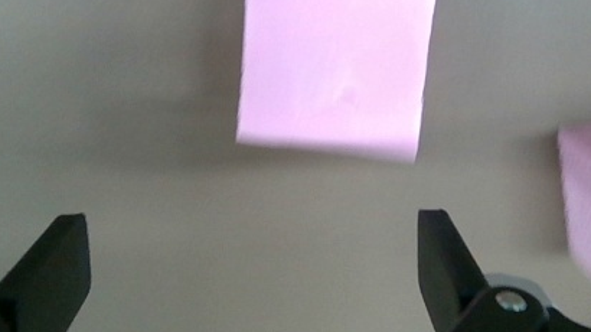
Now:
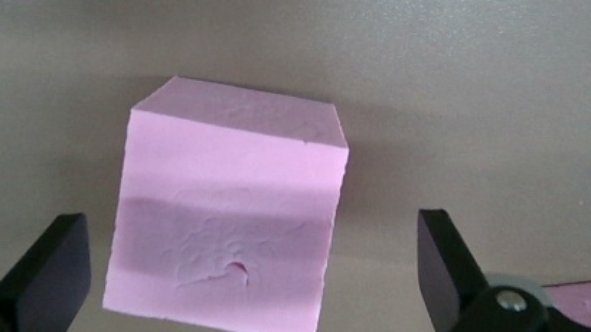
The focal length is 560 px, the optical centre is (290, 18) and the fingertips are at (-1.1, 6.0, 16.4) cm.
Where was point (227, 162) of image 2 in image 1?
[333, 6]
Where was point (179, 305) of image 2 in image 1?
[303, 124]
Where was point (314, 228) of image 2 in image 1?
[412, 55]
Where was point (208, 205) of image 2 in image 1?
[320, 41]
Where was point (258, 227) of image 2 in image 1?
[364, 56]
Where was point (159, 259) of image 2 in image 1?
[284, 87]
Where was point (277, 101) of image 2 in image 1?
out of view
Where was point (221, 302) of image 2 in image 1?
[338, 119]
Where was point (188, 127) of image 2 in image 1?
out of view
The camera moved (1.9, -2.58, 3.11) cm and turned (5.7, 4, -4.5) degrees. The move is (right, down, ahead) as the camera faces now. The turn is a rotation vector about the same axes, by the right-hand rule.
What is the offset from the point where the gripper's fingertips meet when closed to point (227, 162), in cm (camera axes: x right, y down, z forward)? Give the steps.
In image 1: (333, 6)
Lens distortion: small
Corrected for the turn = (333, 6) rotated by (-5.7, -4, 4.5) degrees = (293, 64)
Disparity in y = 64 - 162 = -98 px
Pixels from centre = 64 - 18 = 46 px
Depth = (focal length * move down - pixels from centre * move ahead) / disparity = (560 * (-2.58) - 46 * 3.11) / (-98) = (-1444.8 - 143.06) / (-98) = -1587.86 / (-98) = 16.2 cm
Right of the camera = (x - centre x) * depth / focal length = (227 - 290) * 16.2 / 560 = -1.8 cm
Down from the camera = (y - centre y) * depth / focal length = (162 - 18) * 16.2 / 560 = 4.2 cm
Offset = (right, down, depth) - fingertips = (-1.8, 4.2, 16.2) - (-1.1, 6.0, 16.4) = (-0.7, -1.8, -0.2) cm
Between the fingers? no
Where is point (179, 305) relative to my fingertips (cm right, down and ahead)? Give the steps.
In image 1: (303, 124)
Lens distortion: small
Corrected for the turn = (303, 124) rotated by (-5.7, -4, 4.5) degrees = (253, 182)
Disparity in y = 182 - 305 = -123 px
Pixels from centre = 182 - 18 = 164 px
Depth = (focal length * move down - pixels from centre * move ahead) / disparity = (560 * (-2.58) - 164 * 3.11) / (-123) = (-1444.8 - 510.04) / (-123) = -1954.84 / (-123) = 15.9 cm
Right of the camera = (x - centre x) * depth / focal length = (179 - 290) * 15.9 / 560 = -3.2 cm
Down from the camera = (y - centre y) * depth / focal length = (305 - 18) * 15.9 / 560 = 8.1 cm
Offset = (right, down, depth) - fingertips = (-3.2, 8.1, 15.9) - (-1.1, 6.0, 16.4) = (-2.1, 2.1, -0.5) cm
Between the fingers? no
